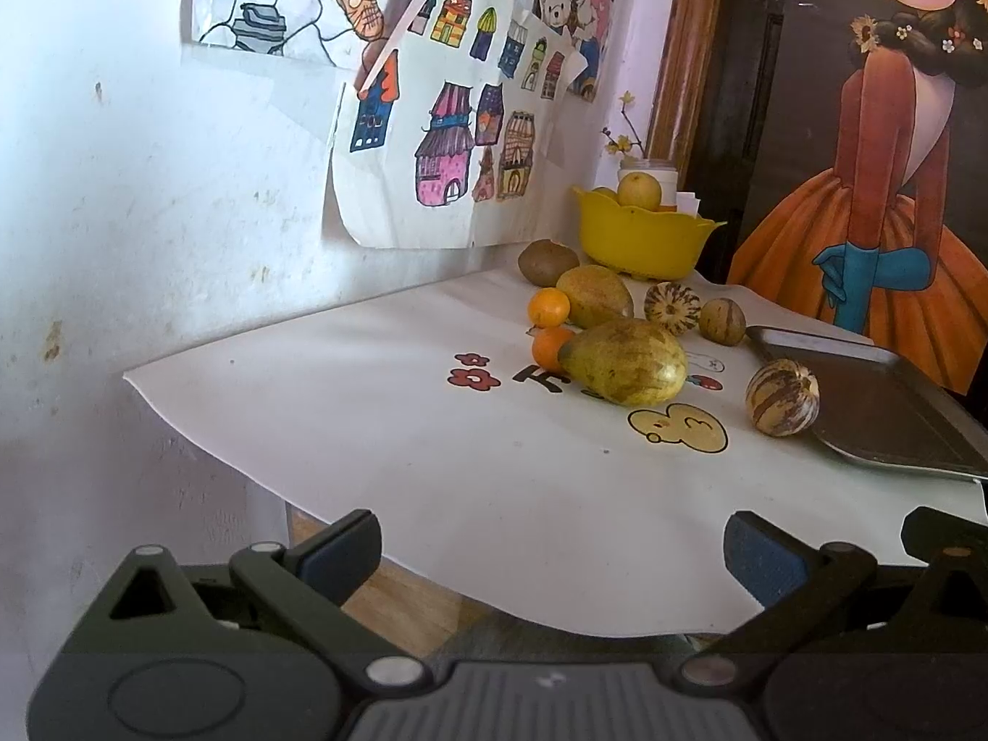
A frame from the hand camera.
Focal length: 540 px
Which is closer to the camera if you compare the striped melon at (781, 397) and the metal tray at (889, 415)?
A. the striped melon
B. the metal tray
A
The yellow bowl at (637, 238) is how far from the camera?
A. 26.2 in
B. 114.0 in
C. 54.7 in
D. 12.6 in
A
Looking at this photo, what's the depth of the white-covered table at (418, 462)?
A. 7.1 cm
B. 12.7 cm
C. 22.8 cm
C
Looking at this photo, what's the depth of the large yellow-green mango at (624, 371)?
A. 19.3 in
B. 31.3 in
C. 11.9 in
C
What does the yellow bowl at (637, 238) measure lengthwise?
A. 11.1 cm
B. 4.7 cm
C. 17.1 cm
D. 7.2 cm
C
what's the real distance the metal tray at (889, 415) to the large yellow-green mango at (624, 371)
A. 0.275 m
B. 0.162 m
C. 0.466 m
A
